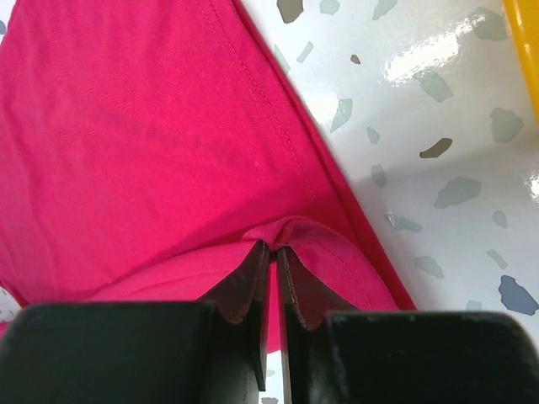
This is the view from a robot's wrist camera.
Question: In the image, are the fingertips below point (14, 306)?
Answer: No.

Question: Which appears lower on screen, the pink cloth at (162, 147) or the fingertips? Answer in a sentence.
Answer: The fingertips are lower in the frame.

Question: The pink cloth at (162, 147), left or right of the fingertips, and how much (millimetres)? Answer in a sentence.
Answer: The TCP must translate sideways to align with the pink cloth at (162, 147), by 76 millimetres left.

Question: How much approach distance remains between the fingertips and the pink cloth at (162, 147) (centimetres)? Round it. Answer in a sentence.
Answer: The fingertips would draw level with the pink cloth at (162, 147) after a forward move of 9 centimetres.

